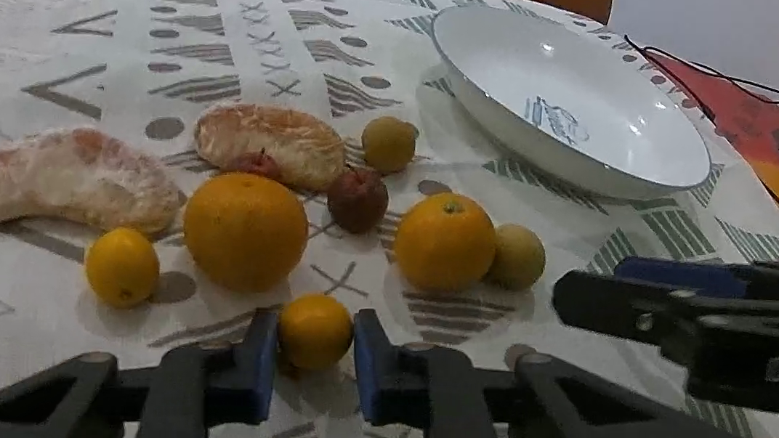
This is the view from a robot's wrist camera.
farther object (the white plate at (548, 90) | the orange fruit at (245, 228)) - the white plate
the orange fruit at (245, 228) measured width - 4.2 cm
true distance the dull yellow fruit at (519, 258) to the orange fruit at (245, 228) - 11.0 cm
